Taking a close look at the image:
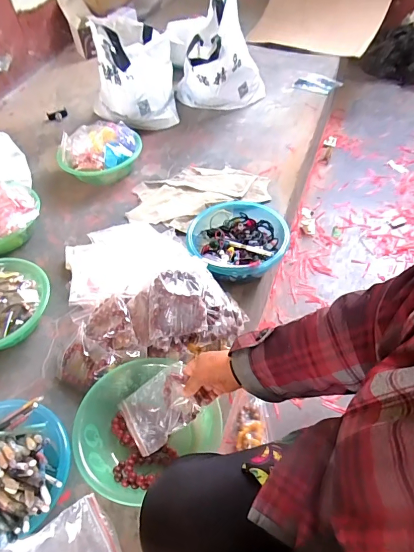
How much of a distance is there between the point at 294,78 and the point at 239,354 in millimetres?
1397

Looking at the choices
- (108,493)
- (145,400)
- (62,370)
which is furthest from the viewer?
(62,370)

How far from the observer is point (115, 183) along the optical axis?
3.746 ft

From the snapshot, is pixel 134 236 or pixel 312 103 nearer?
pixel 134 236

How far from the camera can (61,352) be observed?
720 mm

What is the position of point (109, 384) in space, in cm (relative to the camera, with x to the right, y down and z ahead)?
(-17.8, 19.9, 65.7)

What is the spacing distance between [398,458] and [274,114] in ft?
4.382

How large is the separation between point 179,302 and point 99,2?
177.6 centimetres

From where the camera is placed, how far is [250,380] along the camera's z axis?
18.81 inches

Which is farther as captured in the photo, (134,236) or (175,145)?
(175,145)

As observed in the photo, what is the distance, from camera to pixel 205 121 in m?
1.387

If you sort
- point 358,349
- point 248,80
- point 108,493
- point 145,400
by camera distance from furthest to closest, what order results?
point 248,80 → point 145,400 → point 108,493 → point 358,349

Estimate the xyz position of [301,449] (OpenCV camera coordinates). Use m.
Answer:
(0.101, 0.187, 0.378)

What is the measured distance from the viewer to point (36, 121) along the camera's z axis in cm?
144.2

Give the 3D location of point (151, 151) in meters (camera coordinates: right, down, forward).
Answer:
(-0.169, -0.369, 1.204)

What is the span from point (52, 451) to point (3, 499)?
4.30 inches

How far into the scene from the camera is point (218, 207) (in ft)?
3.093

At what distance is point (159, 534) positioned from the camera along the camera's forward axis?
34.9 centimetres

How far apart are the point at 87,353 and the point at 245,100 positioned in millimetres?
1095

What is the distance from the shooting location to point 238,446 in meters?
0.773

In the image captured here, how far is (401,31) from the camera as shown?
70.70 inches

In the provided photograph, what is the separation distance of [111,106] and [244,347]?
110.4cm

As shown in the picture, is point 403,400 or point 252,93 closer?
point 403,400
